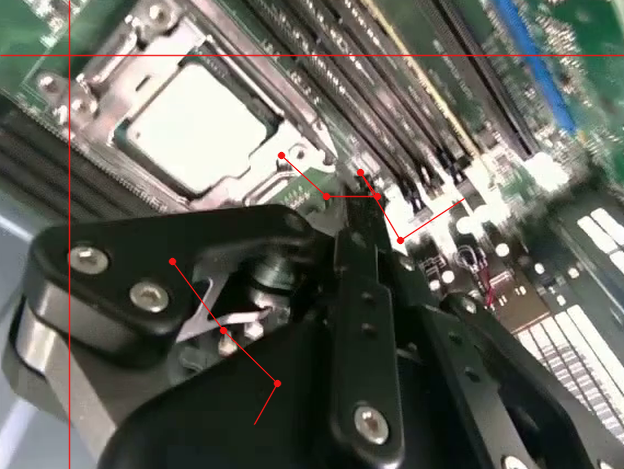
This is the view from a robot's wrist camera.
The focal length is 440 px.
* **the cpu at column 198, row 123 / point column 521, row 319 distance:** 17.2 cm
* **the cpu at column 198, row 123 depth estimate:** 16.6 cm
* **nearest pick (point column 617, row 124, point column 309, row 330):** Point column 309, row 330
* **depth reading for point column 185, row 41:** 14.8 cm
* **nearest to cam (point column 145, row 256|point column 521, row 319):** Point column 145, row 256
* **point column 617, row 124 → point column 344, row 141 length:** 9.5 cm
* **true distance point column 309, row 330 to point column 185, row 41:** 11.3 cm
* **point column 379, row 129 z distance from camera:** 17.6 cm
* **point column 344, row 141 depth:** 18.0 cm
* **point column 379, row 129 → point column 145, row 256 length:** 12.1 cm
